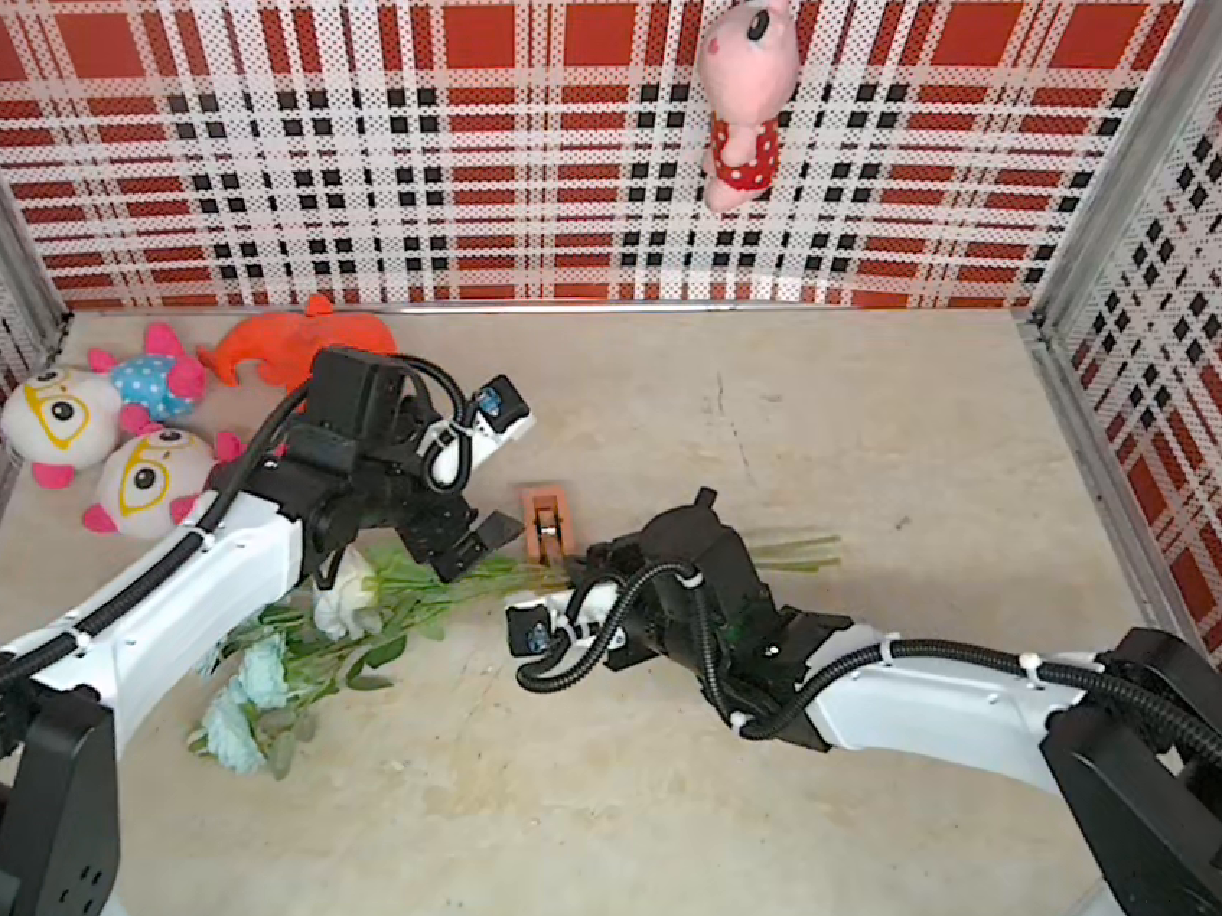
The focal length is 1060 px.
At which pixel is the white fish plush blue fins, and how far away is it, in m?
(58, 420), 1.046 m
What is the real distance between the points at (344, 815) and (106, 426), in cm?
46.3
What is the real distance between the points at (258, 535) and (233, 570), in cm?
2.8
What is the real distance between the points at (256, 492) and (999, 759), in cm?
42.9
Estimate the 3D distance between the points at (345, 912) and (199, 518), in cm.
40.5
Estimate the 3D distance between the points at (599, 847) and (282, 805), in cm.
26.6
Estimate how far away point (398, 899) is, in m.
0.839
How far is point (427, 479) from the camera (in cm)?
77.7
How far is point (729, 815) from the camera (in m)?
0.868
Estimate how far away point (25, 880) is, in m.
0.444
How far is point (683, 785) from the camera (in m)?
0.885
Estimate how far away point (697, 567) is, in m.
0.675
